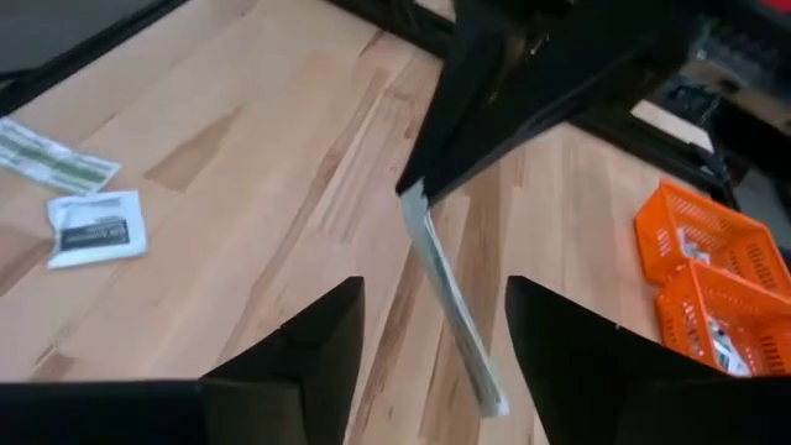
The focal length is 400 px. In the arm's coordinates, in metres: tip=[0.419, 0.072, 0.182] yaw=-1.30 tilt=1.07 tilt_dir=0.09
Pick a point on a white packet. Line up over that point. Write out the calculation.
White packet: at (97, 223)
Spot straight below the gripper: (325, 430)
Gap right in the image ~ -0.172 m
Gap up in the image ~ 0.112 m
Image right, in the arm's axes = (cos(yaw), sin(yaw)) = (cos(-1.30), sin(-1.30)) = (0.267, -0.964)
Image up, in the arm's axes = (-sin(yaw), cos(yaw)) = (0.964, 0.267)
Move = gap right * image right + gap up * image up = -0.172 * (0.267, -0.964) + 0.112 * (0.964, 0.267) = (0.062, 0.196) m
Goal = tip + move = (0.419, 0.072) + (0.062, 0.196) = (0.481, 0.268) m
Length of the move = sqrt(0.062**2 + 0.196**2) = 0.206 m
Lined up already (within 0.02 m)? 0.206 >= 0.02, so no
